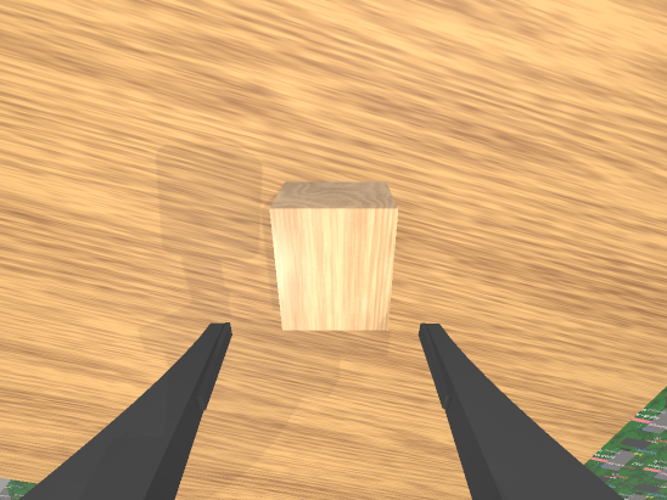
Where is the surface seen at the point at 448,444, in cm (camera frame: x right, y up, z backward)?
(8.7, -14.8, -24.7)

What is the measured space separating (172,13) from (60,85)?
2.33 inches

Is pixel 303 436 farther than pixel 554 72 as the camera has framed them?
Yes

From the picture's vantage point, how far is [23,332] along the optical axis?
0.206 meters

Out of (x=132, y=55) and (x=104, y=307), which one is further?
(x=104, y=307)

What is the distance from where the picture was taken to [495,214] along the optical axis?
16.4 cm

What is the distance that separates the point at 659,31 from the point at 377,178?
0.121 metres

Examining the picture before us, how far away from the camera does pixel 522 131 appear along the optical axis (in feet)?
0.482

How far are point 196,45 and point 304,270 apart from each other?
101mm

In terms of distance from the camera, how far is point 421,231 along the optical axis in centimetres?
16.9

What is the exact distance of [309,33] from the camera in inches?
5.22

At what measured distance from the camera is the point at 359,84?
14.0 centimetres

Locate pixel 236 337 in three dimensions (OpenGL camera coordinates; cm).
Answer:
(-6.0, -5.5, -20.4)

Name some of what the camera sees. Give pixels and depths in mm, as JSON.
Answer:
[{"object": "block", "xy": [334, 254], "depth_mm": 133}]

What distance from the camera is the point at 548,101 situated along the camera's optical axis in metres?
0.141

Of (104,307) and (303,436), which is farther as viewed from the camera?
(303,436)

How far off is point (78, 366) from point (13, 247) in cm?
8.8

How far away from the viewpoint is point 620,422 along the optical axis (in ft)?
0.761
